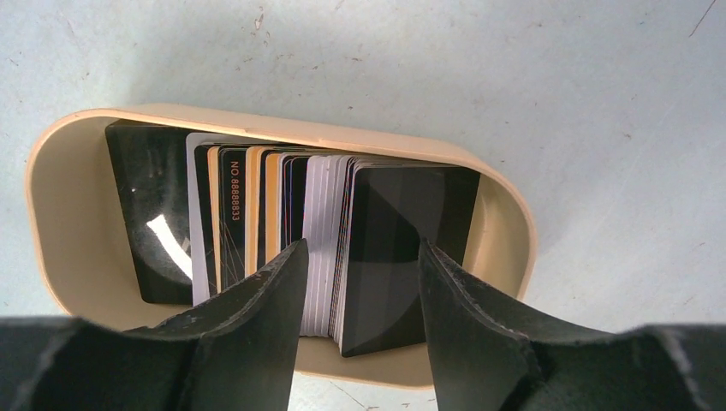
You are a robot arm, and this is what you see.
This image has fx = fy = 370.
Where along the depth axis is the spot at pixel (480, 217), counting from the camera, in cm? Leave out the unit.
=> 16.5
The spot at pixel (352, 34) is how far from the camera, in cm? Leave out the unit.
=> 14.9
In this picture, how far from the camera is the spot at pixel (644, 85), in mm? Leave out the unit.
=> 151
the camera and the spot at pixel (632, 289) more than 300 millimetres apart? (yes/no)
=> No.
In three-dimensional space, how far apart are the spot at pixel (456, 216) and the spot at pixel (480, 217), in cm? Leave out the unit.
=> 2.0
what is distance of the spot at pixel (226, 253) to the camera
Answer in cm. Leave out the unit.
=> 15.5
